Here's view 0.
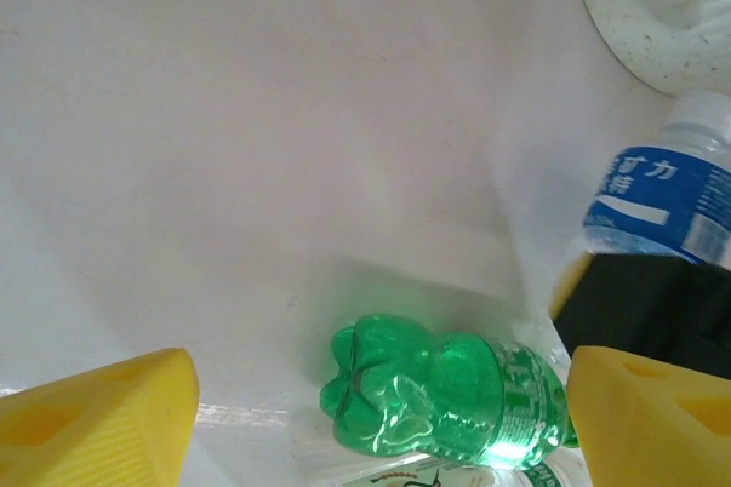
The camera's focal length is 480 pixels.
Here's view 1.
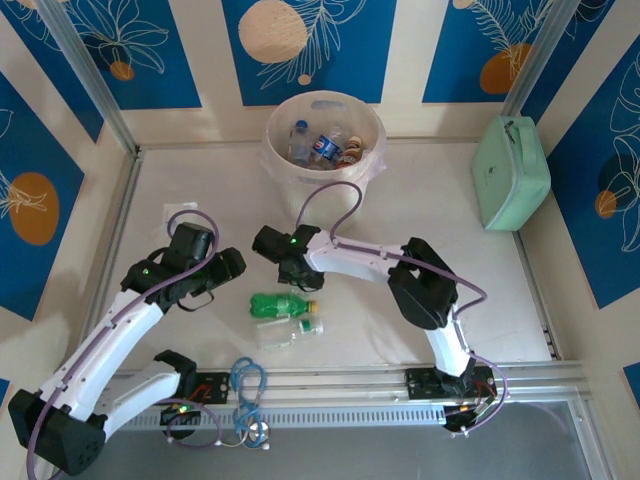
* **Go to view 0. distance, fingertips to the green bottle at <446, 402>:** 12 cm
